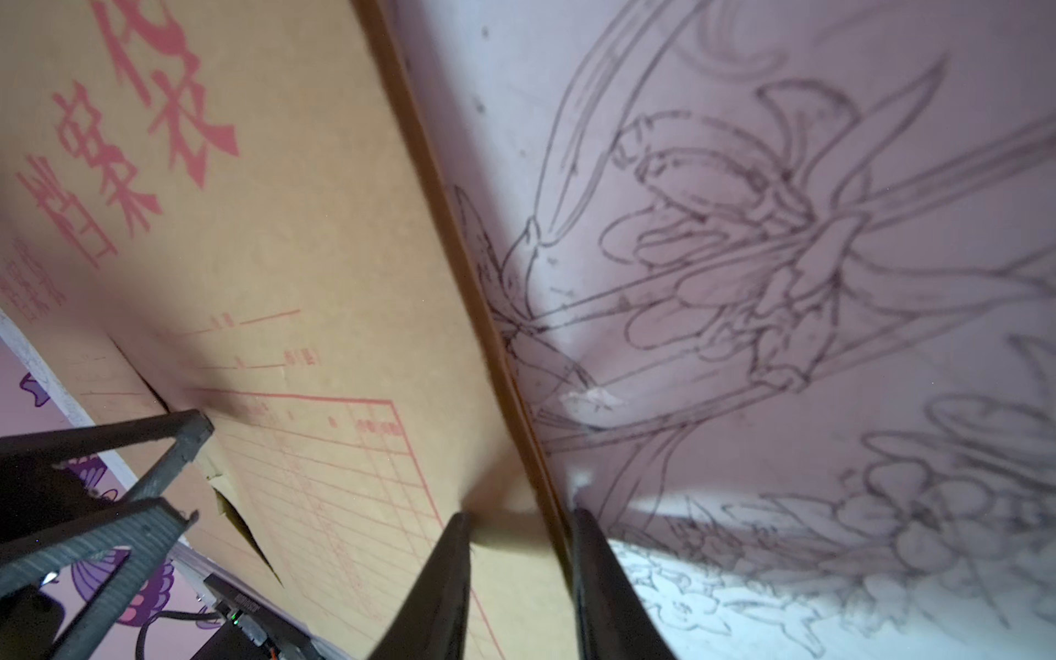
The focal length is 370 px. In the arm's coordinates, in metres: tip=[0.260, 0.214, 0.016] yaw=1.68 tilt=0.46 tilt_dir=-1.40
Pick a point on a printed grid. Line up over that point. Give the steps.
Printed grid: pixel (335, 484)
Spot straight below the gripper: (523, 531)
Offset right in the picture ~ -0.077 m
Offset up in the picture ~ -0.026 m, after correcting for the viewing angle (in raw pixels, the point is above the landing spot)
Picture right, in the arm's axes = (cos(yaw), sin(yaw)) = (cos(1.68), sin(1.68)) = (-0.109, 0.994)
Picture up, in the arm's axes = (-sin(yaw), cos(yaw)) = (-0.994, -0.109)
Move = offset right * picture right + offset up * picture up = -0.077 * (-0.109, 0.994) + (-0.026) * (-0.994, -0.109) = (0.034, -0.074) m
Target = tip + move = (0.260, 0.214) + (0.034, -0.074) = (0.294, 0.140) m
Length of the move = sqrt(0.034**2 + (-0.074)**2) = 0.081 m
Lined up before moving (within 0.02 m)? 0.081 >= 0.02, so no
